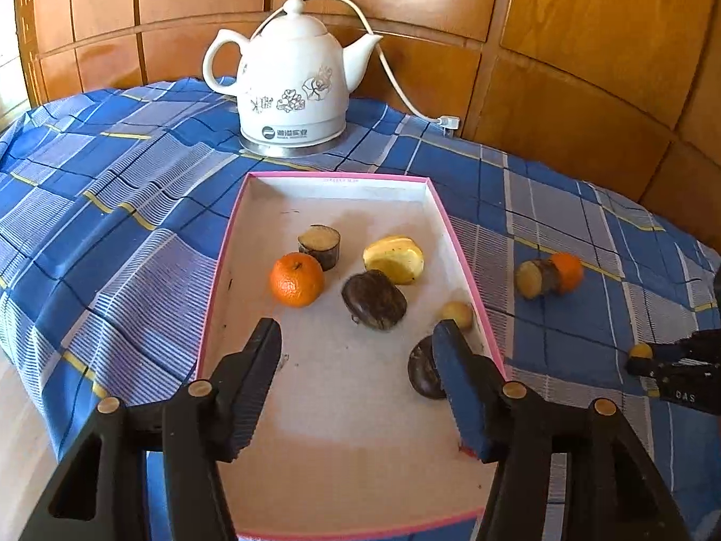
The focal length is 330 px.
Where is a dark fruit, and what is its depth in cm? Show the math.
Location: (374, 301)
Endpoints: (350, 277), (395, 324)
Apparent size = sqrt((395 - 350)^2 + (324 - 277)^2) = 65 px
Real size ≈ 4.5 cm
Depth = focal length * real size / apparent size = 330 * 4.5 / 65 = 22.8 cm
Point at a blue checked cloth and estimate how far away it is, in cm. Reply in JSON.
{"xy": [91, 221], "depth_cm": 28.0}
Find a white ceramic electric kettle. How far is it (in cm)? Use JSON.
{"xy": [297, 77], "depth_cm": 33.9}
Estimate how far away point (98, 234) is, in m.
0.249
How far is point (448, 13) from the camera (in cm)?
39.7
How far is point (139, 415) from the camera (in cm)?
6.3
